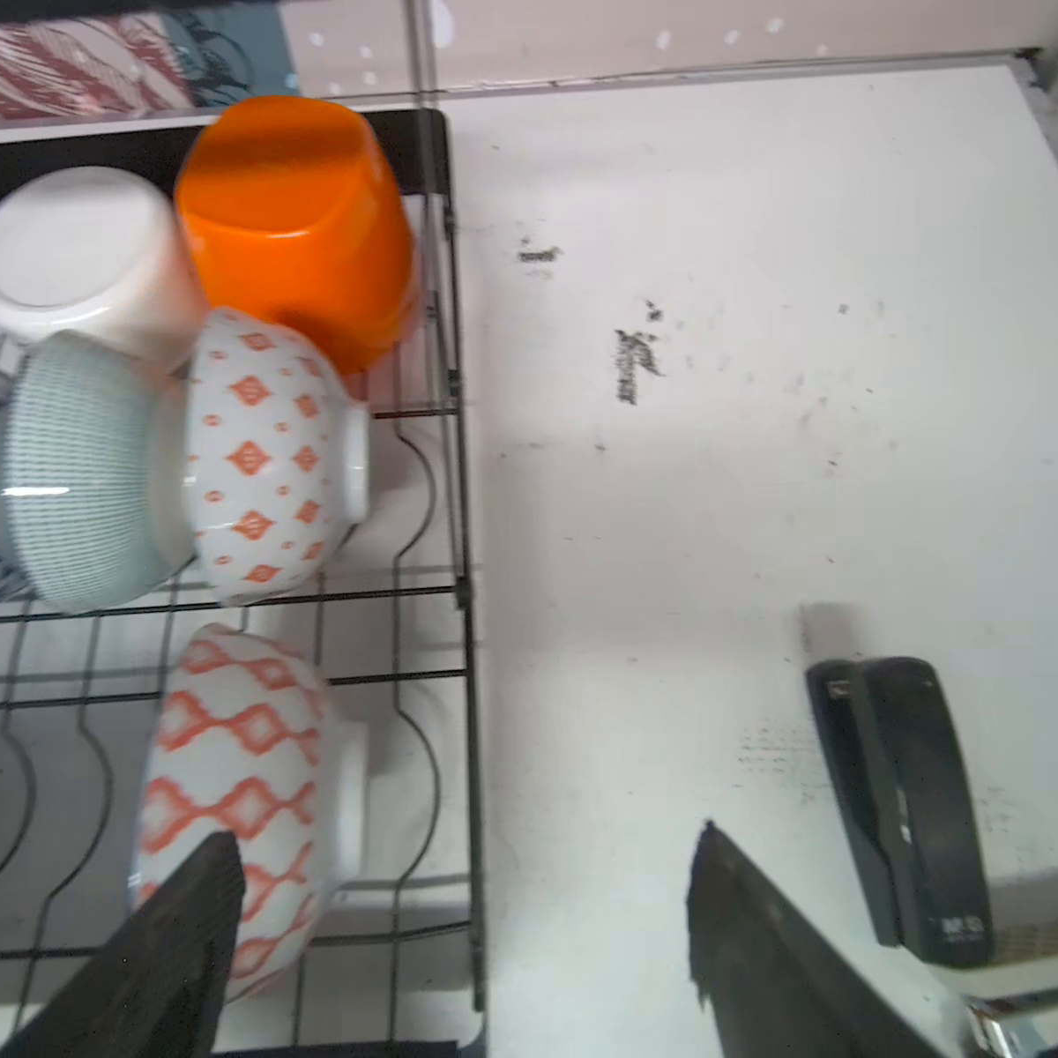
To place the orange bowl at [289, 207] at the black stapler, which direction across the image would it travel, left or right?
right
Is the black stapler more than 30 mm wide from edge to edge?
yep
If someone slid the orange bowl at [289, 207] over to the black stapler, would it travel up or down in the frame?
down
